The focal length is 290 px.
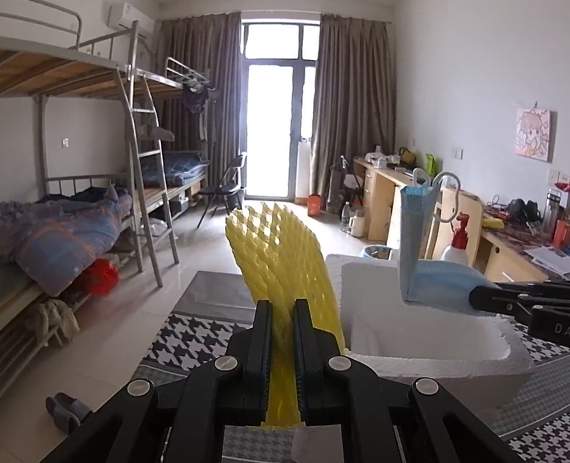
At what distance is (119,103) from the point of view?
2.770 meters

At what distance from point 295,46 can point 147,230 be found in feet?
10.752

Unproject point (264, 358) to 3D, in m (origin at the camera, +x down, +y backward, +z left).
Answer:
(0.040, -0.083, 0.006)

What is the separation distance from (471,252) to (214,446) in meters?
1.305

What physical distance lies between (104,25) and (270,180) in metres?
3.092

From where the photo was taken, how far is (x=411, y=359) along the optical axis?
0.159m

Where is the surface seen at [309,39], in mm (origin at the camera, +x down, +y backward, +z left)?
(-2705, -3346, -346)

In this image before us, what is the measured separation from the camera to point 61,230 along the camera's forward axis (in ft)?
3.279

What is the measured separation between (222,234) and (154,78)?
1614 millimetres

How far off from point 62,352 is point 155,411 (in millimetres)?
1636

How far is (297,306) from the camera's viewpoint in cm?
11.1

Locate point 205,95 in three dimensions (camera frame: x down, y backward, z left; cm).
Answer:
(-143.3, -267.2, 83.6)

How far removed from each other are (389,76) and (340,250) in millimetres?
2573

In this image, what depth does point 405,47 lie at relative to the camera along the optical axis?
2856mm

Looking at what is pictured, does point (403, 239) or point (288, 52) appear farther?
point (288, 52)

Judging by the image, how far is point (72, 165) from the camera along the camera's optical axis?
2130 millimetres

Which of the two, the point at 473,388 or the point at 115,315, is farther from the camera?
the point at 115,315

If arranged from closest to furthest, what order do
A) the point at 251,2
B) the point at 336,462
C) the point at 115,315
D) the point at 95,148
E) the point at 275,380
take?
the point at 275,380 < the point at 336,462 < the point at 115,315 < the point at 95,148 < the point at 251,2

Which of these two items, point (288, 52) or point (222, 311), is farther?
point (288, 52)

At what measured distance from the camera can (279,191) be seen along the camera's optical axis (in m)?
4.079

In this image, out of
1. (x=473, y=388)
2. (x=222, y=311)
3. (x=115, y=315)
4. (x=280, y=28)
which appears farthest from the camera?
(x=280, y=28)

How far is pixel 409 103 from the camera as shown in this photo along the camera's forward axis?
2.969 meters

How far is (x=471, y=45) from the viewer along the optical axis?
1.549 metres
